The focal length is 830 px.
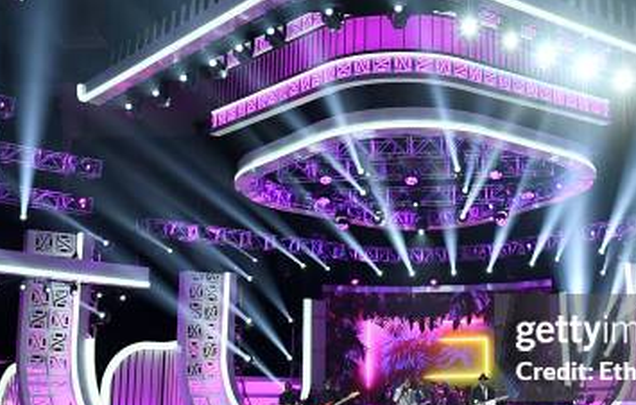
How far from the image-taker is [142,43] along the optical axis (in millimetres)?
13438

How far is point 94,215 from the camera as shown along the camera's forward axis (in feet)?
57.7

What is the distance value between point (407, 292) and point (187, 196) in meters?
6.65

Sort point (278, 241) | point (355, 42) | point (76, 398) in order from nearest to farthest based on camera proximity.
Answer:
1. point (355, 42)
2. point (76, 398)
3. point (278, 241)

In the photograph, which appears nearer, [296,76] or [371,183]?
[296,76]

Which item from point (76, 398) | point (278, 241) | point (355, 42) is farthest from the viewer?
point (278, 241)

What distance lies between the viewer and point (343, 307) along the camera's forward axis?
21.7m

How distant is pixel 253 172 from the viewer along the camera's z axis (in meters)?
15.8

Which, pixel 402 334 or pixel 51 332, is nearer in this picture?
pixel 51 332

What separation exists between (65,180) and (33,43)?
3.02 meters

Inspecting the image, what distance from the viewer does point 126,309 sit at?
1920cm

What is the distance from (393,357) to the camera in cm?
2175

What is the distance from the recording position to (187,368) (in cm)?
1815

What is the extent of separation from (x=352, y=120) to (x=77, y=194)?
6.58m

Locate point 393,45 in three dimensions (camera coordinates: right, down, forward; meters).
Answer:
(1.16, -2.40, 12.81)

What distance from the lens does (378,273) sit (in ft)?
69.3

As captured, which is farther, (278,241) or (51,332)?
(278,241)

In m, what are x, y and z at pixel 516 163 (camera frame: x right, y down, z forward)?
(4.10, -0.80, 16.93)

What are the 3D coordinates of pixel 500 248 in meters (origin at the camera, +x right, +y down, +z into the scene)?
(4.57, 1.14, 20.53)

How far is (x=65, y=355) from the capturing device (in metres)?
16.6

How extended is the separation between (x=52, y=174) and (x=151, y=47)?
211 inches

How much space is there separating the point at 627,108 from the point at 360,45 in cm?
580

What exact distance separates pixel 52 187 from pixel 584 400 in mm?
12507
